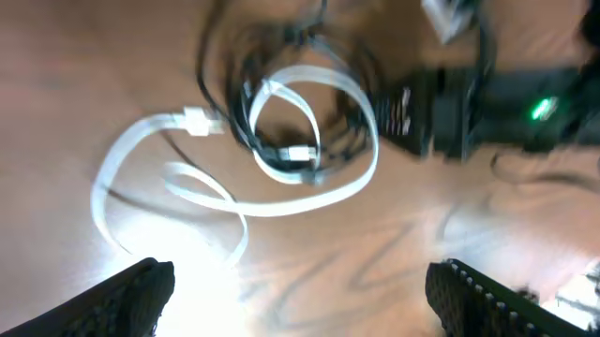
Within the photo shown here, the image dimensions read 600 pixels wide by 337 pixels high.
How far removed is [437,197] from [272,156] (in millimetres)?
230

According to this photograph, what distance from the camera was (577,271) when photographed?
627mm

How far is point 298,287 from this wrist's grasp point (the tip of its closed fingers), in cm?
22.0

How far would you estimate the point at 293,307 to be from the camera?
0.985 feet

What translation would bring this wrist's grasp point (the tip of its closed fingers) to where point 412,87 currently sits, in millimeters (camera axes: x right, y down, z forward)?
(76, -89, 110)

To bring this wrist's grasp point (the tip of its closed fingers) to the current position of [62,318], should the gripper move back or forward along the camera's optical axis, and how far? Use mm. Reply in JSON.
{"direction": "back", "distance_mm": 36}

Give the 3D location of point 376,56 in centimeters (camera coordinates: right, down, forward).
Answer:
(7.4, -11.2, 30.4)

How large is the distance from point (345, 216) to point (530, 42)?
1.244 feet

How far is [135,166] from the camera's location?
0.711 feet

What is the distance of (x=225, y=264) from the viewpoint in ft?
0.85

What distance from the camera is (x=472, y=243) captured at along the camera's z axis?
0.43m

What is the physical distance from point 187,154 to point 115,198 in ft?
0.19

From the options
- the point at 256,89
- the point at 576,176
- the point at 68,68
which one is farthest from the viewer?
the point at 576,176

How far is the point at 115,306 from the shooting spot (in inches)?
2.83

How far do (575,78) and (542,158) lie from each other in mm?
399

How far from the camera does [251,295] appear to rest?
0.906ft

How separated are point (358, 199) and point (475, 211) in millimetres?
213

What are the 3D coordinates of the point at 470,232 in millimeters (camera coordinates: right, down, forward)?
(235, 90, 424)

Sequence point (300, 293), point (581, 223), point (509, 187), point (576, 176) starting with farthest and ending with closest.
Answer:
1. point (581, 223)
2. point (576, 176)
3. point (509, 187)
4. point (300, 293)

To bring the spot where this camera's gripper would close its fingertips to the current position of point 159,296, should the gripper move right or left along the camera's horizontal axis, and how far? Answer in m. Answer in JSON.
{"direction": "left", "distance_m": 0.043}

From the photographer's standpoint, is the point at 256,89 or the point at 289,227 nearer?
the point at 256,89

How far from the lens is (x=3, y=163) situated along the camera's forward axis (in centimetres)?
18.3

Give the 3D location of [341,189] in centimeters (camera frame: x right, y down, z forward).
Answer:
(4.0, 2.1, 30.7)

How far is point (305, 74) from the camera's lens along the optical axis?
269 millimetres

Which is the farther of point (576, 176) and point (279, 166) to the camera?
point (576, 176)

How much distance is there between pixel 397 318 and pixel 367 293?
6.9 centimetres
